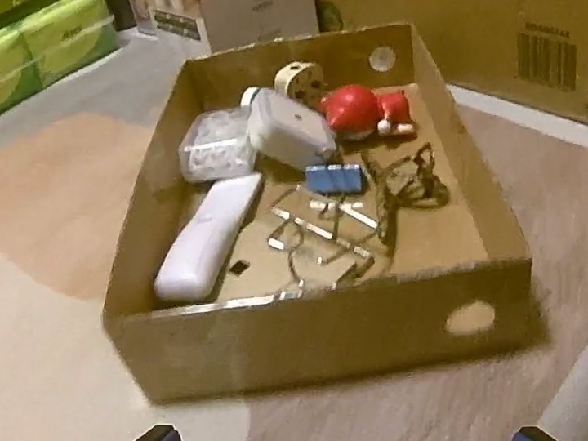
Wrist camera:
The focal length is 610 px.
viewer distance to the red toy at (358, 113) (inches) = 18.0
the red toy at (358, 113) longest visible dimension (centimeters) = 6.8
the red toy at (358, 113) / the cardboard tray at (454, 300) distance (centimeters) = 22.6
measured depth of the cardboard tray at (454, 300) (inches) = 11.2
